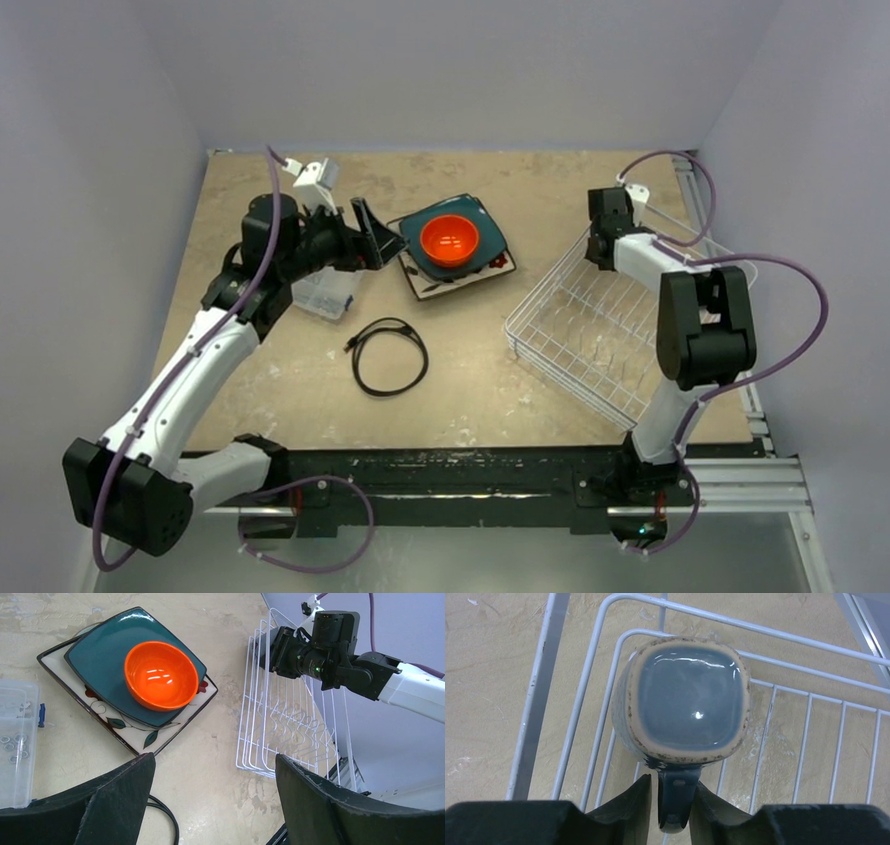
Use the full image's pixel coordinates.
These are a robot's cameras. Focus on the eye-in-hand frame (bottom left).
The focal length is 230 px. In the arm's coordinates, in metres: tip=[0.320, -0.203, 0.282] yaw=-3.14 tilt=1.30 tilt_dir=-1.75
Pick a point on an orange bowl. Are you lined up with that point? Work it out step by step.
Orange bowl: at (160, 675)
Spot straight below the gripper: (124, 791)
Error right in the picture: about 0.008 m
Error up in the picture: about 0.174 m
Picture right, in the arm's axes = (cos(yaw), sin(yaw)) = (cos(-3.14), sin(-3.14)) = (-1.000, -0.002)
Picture up, in the arm's axes = (-sin(yaw), cos(yaw)) = (0.002, -1.000)
Move = error right * picture right + error up * picture up = 0.008 * (-1.000, -0.002) + 0.174 * (0.002, -1.000) = (-0.008, -0.174) m
New position = tip + move = (0.320, -0.203) + (-0.008, -0.174) = (0.312, -0.377) m
Distance to move = sqrt((-0.008)^2 + (-0.174)^2) = 0.174 m
Lined up (within 0.02 m)? 0.174 >= 0.02, so no
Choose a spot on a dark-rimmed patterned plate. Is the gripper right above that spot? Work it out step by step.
Dark-rimmed patterned plate: at (131, 735)
Spot straight below the gripper: (124, 791)
Error right in the picture: about -0.012 m (measured in the arm's xy plane; from this camera angle, the point appears right of the landing spot)
Error up in the picture: about 0.078 m
Picture right, in the arm's axes = (cos(yaw), sin(yaw)) = (cos(-3.14), sin(-3.14)) = (-1.000, -0.002)
Picture up, in the arm's axes = (-sin(yaw), cos(yaw)) = (0.002, -1.000)
Move = error right * picture right + error up * picture up = -0.012 * (-1.000, -0.002) + 0.078 * (0.002, -1.000) = (0.012, -0.078) m
New position = tip + move = (0.320, -0.203) + (0.012, -0.078) = (0.332, -0.281) m
Distance to move = sqrt(0.012^2 + (-0.078)^2) = 0.079 m
Lined up (within 0.02 m)? 0.079 >= 0.02, so no
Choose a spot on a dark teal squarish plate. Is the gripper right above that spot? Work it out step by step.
Dark teal squarish plate: at (100, 656)
Spot straight below the gripper: (124, 791)
Error right in the picture: about -0.080 m
Error up in the picture: about 0.188 m
Picture right, in the arm's axes = (cos(yaw), sin(yaw)) = (cos(-3.14), sin(-3.14)) = (-1.000, -0.002)
Picture up, in the arm's axes = (-sin(yaw), cos(yaw)) = (0.002, -1.000)
Move = error right * picture right + error up * picture up = -0.080 * (-1.000, -0.002) + 0.188 * (0.002, -1.000) = (0.080, -0.188) m
New position = tip + move = (0.320, -0.203) + (0.080, -0.188) = (0.400, -0.391) m
Distance to move = sqrt(0.080^2 + (-0.188)^2) = 0.204 m
Lined up (within 0.02 m)? 0.204 >= 0.02, so no
